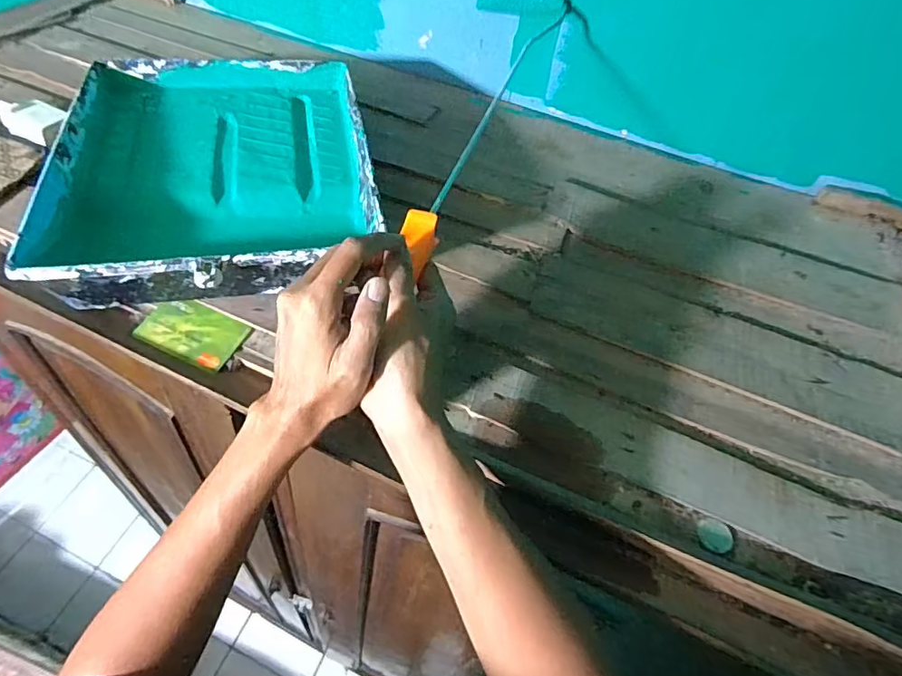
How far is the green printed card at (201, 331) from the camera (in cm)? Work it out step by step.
Endpoints: (150, 311), (236, 352)
Physical size ≈ 8.2 cm
Apparent size = √((236 − 150)² + (352 − 311)²) = 95 px
Focal length ≈ 520 px
Depth = focal length × physical size ÷ apparent size = 520 × 8.2 ÷ 95 = 44.9 cm
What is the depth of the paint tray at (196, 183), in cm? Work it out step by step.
Endpoints: (5, 259), (384, 228)
Physical size ≈ 38.8 cm
Apparent size = √((384 − 5)² + (259 − 228)²) = 380 px
Depth = focal length × physical size ÷ apparent size = 520 × 38.8 ÷ 380 = 53.1 cm
